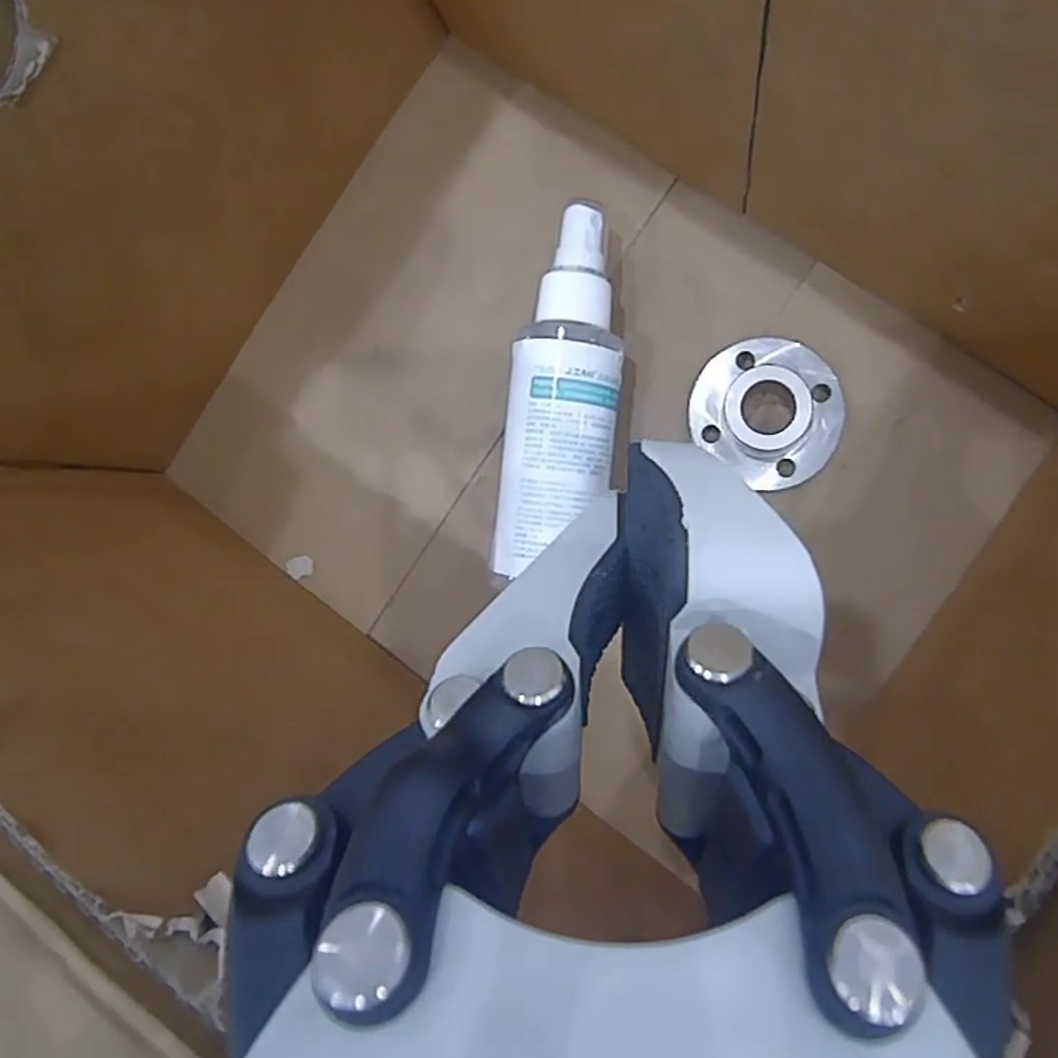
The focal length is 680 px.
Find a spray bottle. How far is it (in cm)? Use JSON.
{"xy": [568, 359], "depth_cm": 23.0}
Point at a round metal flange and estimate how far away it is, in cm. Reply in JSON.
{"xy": [764, 411], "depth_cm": 25.4}
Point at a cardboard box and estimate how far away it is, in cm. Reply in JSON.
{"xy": [153, 244], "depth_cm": 21.8}
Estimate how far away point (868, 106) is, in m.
0.158
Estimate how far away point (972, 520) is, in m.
0.244
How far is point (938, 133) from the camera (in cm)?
15.1
